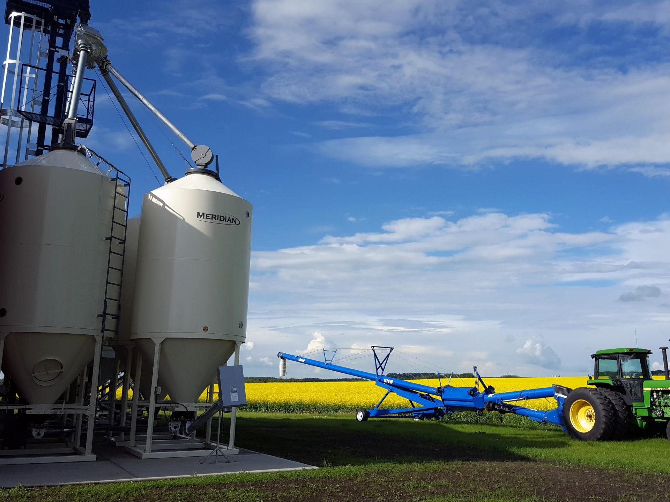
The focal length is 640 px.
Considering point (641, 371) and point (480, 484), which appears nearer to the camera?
point (480, 484)

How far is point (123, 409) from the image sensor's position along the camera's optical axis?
16738mm

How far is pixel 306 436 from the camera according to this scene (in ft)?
60.4

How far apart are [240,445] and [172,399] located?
284 centimetres

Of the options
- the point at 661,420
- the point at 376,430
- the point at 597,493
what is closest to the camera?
the point at 597,493

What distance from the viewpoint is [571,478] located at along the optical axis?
11273mm

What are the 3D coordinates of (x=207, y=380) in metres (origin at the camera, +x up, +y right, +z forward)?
(-2.88, -2.82, 14.51)

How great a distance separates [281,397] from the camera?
35.6 meters

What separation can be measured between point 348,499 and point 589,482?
14.7 feet

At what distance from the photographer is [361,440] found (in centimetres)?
1757

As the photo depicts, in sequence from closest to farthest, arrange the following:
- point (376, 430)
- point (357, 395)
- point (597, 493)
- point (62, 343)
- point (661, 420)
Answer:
1. point (597, 493)
2. point (62, 343)
3. point (661, 420)
4. point (376, 430)
5. point (357, 395)

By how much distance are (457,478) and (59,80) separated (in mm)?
16428

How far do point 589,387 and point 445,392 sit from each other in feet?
16.5

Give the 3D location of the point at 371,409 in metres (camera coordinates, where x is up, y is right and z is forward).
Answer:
(-7.05, 1.62, 28.60)

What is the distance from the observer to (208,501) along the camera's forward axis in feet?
30.1

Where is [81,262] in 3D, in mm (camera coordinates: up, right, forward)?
(-237, -5261, 13756)

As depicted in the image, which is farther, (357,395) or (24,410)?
(357,395)

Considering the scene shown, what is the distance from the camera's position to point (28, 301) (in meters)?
13.2

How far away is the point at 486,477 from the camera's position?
1137 centimetres

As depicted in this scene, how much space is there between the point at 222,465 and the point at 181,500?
11.4 ft

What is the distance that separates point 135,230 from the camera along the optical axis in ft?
60.5

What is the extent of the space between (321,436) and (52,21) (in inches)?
573

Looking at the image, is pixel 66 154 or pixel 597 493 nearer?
pixel 597 493
